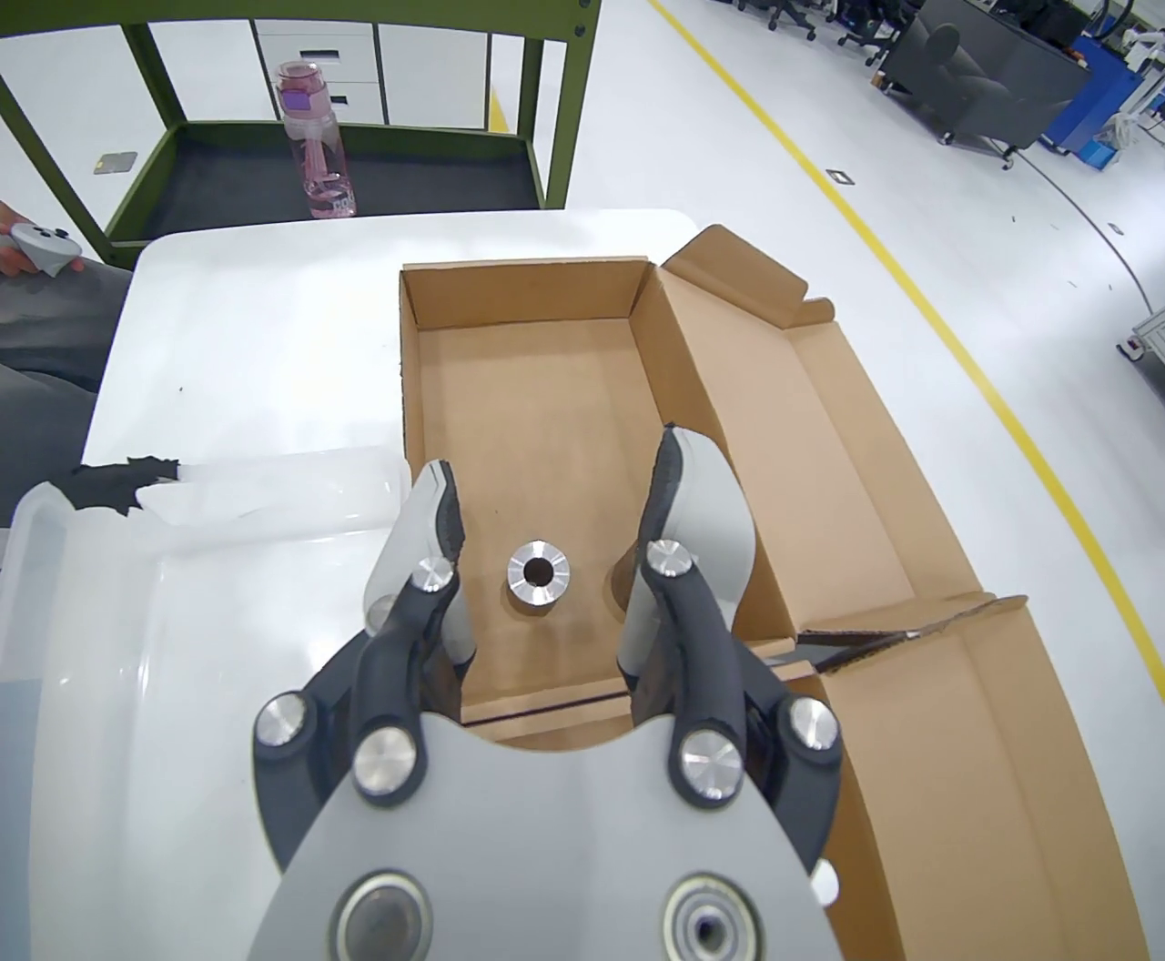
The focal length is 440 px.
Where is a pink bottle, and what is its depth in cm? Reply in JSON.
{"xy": [309, 118], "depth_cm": 57.6}
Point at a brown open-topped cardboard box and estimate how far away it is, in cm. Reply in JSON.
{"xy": [972, 839], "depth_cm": 23.7}
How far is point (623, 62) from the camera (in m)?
2.153
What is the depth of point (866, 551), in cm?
35.3
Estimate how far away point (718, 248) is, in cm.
38.1
